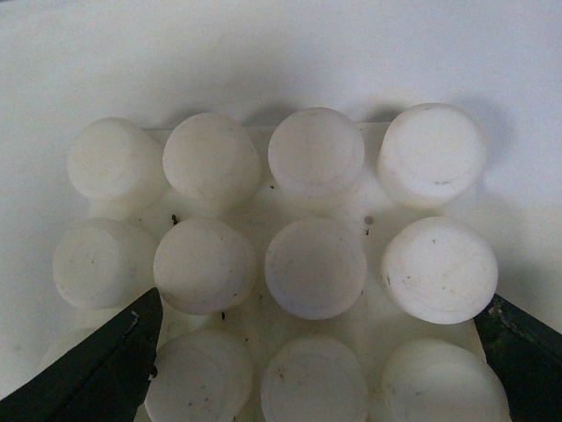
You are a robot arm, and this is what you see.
Distance of the surface at column 126, row 309 from the lens? Round it. Say it as you would aloud.
Nine centimetres.
Between the surface at column 255, row 9 and the surface at column 148, row 248, which is at greater depth?
The surface at column 255, row 9.
please estimate depth for the surface at column 425, row 148
Round it. Say it as you would aloud.
Nine centimetres.
Guess how far the surface at column 542, row 299 is from the lens. Round it. Say it as you would aloud.
Ten centimetres.
Distance from camera to the surface at column 253, row 247: does it exceed 20 centimetres?
No.
